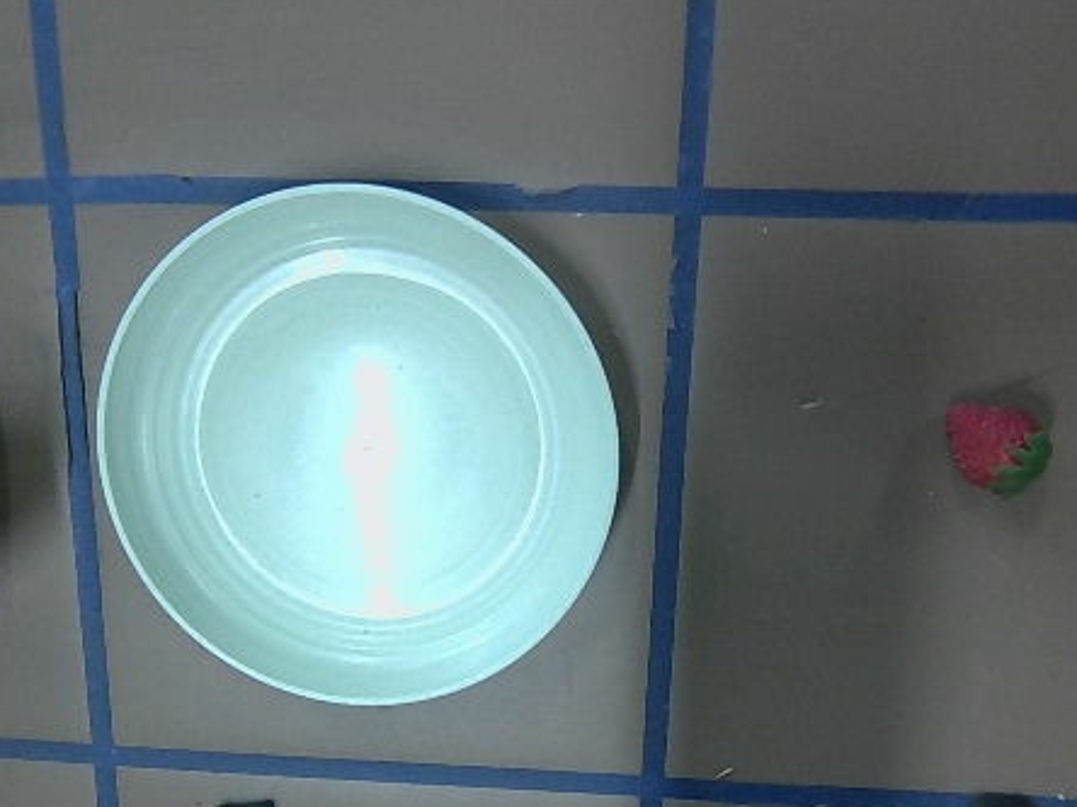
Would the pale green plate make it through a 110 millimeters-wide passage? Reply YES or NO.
NO.
